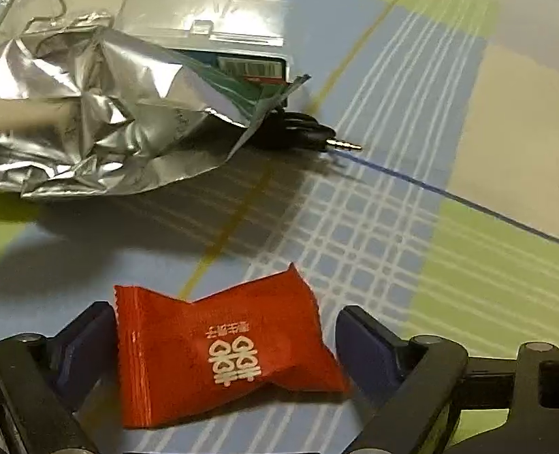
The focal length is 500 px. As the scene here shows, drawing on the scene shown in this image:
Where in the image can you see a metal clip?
[32, 8]

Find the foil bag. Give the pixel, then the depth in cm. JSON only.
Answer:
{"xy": [85, 129], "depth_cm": 17.0}

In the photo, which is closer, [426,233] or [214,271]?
[214,271]

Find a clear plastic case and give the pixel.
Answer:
(201,21)

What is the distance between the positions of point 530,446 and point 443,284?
13.5cm

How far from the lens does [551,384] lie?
8.0 cm

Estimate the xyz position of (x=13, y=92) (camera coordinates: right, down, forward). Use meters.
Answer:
(-0.100, -0.051, 0.170)

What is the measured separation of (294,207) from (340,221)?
0.064 feet

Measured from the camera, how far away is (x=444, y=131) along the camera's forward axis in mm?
252

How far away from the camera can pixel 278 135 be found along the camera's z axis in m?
0.217

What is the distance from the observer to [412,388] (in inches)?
3.22

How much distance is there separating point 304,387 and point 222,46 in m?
0.127

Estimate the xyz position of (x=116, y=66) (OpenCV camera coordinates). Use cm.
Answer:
(-5.6, -5.5, 16.4)

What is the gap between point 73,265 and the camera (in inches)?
6.87

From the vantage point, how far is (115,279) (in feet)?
0.568

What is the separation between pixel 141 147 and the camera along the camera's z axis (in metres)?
0.169

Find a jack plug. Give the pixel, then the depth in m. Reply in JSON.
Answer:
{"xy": [304, 133], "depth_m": 0.215}

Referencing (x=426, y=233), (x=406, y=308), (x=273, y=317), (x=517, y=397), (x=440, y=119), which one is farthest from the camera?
(x=440, y=119)

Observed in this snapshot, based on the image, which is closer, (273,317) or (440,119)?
(273,317)

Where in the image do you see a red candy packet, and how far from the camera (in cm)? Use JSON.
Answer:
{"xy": [229, 362], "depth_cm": 14.3}

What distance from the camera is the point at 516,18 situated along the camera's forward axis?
1.195ft

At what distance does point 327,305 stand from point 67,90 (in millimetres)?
123
